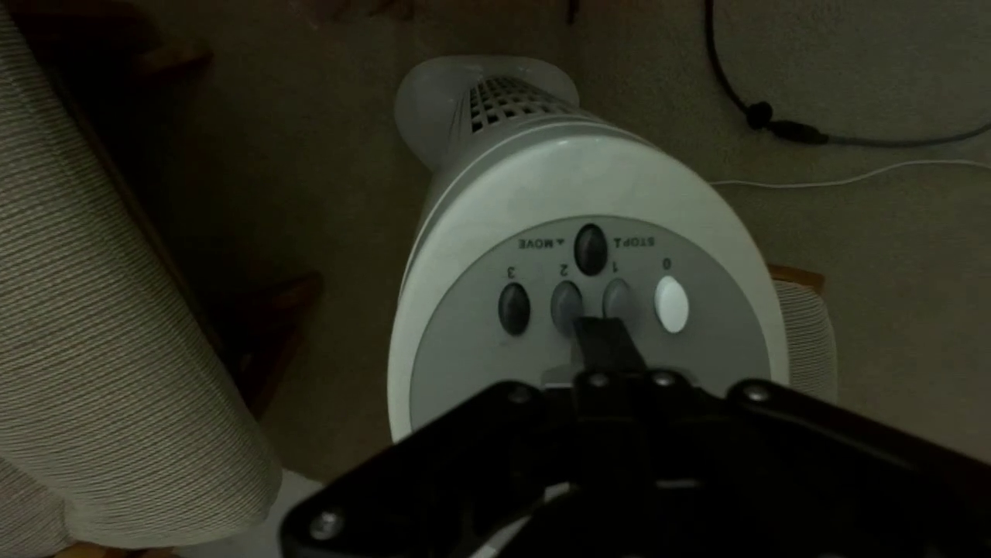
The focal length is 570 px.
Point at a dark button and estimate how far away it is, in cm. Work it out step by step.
Pixel: (514, 301)
Opposite edges: (514, 283), (514, 335)
Size in the image = 335 - 283 = 52 px
Physical size ~ 1.8 cm
Depth = focal length * physical size / size in the image = 570 * 1.8 / 52 = 19.7 cm
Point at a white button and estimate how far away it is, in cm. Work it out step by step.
Pixel: (669, 295)
Opposite edges: (671, 277), (671, 332)
Size in the image = 332 - 277 = 55 px
Physical size ~ 1.9 cm
Depth = focal length * physical size / size in the image = 570 * 1.9 / 55 = 19.7 cm
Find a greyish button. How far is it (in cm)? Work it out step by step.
Pixel: (566, 297)
Opposite edges: (567, 281), (567, 335)
Size in the image = 335 - 281 = 54 px
Physical size ~ 1.9 cm
Depth = focal length * physical size / size in the image = 570 * 1.9 / 54 = 20.1 cm
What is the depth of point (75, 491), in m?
0.527
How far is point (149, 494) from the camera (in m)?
0.522
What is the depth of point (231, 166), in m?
0.888
